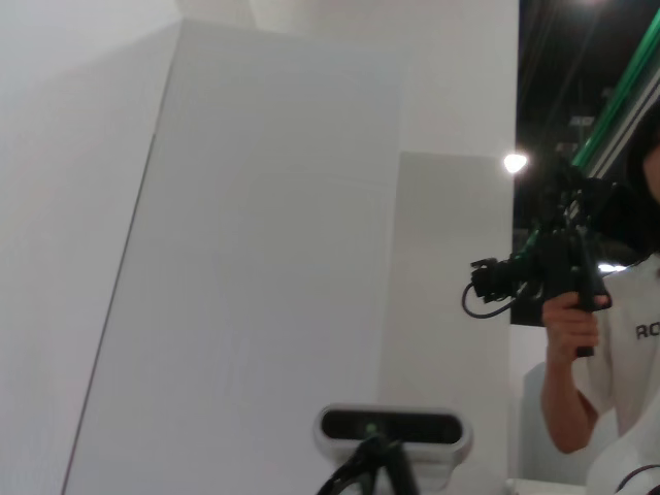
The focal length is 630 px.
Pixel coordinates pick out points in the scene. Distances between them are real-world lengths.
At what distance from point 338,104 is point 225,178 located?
0.724 feet

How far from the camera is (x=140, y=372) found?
83.9 centimetres

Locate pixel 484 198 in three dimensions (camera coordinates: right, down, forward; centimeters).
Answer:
(48.4, -15.6, 189.3)

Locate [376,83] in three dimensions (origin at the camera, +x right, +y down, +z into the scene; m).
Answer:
(0.088, -0.273, 1.026)

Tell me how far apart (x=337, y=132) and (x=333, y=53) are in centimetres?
15.2

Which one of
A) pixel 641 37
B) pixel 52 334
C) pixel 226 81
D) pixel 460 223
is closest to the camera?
pixel 52 334

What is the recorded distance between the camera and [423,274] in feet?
5.970

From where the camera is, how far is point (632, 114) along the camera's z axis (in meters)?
3.144

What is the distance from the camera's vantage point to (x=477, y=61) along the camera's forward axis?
2.056m

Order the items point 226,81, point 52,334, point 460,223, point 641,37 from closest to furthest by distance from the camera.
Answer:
1. point 52,334
2. point 226,81
3. point 460,223
4. point 641,37

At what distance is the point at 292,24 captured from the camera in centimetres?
186.3

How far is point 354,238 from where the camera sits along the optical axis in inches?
36.17

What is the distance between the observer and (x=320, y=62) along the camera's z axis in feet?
3.398

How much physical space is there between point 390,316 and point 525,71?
2823 mm

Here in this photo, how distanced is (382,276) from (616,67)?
357.1 centimetres

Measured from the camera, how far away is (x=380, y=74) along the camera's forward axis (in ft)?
3.388

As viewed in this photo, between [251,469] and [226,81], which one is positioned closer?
[251,469]

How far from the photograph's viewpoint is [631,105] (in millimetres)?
3131

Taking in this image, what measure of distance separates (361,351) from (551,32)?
3432 millimetres

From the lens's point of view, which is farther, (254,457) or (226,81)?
(226,81)

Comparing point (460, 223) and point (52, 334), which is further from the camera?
point (460, 223)

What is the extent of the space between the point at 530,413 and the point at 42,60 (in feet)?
6.777

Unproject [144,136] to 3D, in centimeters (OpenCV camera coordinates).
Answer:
(-26.5, -17.0, 94.1)
